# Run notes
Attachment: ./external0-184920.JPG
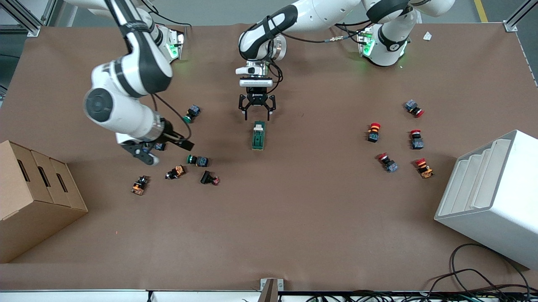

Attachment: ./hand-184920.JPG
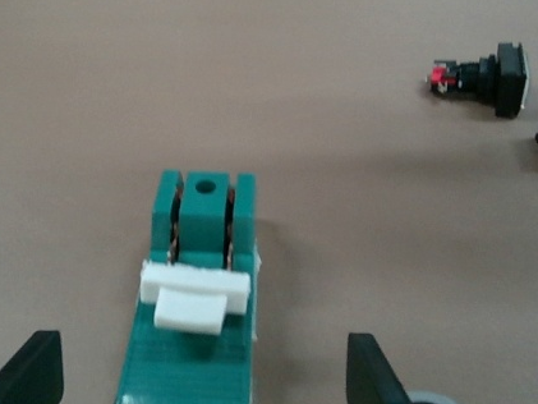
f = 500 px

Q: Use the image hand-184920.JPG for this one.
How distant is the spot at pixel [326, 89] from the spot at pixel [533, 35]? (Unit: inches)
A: 8.8 inches.
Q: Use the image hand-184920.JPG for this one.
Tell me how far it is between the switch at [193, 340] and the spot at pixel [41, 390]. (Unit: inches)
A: 2.0 inches.
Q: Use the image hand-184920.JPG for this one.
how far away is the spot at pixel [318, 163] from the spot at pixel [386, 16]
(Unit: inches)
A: 9.5 inches.
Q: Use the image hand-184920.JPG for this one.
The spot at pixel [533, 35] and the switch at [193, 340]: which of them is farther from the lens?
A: The spot at pixel [533, 35].
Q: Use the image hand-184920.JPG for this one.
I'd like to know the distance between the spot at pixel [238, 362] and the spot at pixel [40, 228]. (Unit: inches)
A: 5.5 inches.
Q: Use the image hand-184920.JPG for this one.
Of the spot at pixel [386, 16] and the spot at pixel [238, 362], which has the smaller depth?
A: The spot at pixel [238, 362].
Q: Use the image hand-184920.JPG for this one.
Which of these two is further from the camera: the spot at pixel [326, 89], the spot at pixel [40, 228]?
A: The spot at pixel [326, 89].
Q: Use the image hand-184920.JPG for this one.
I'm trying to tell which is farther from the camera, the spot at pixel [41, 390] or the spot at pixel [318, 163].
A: The spot at pixel [318, 163].
